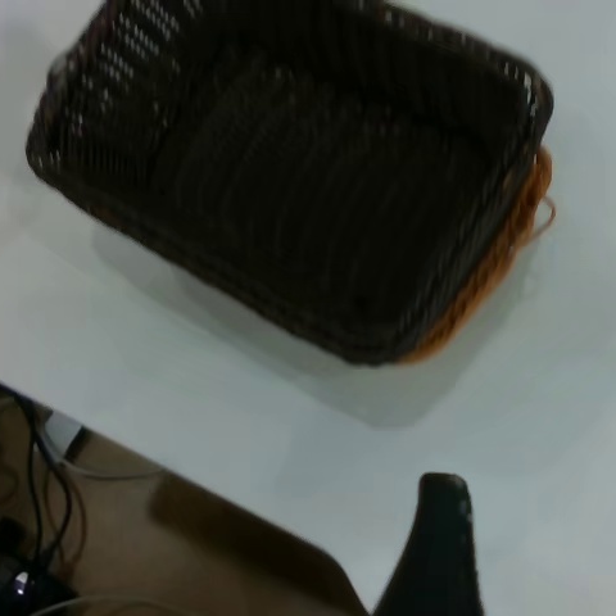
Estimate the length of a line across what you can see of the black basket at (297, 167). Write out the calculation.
Actual span ≈ 32.6 cm
Edge pixels: (79, 37), (519, 251)
Apparent span = sqrt((519 - 79)^2 + (251 - 37)^2) = 489 px
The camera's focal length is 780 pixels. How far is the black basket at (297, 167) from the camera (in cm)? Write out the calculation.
Depth = focal length * actual span / apparent span = 780 * 32.6 / 489 = 52.0 cm
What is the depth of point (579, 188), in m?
0.607
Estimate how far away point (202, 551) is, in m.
1.445
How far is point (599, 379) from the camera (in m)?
0.546
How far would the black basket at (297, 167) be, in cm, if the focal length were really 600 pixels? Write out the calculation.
Depth = focal length * actual span / apparent span = 600 * 32.6 / 489 = 40.0 cm
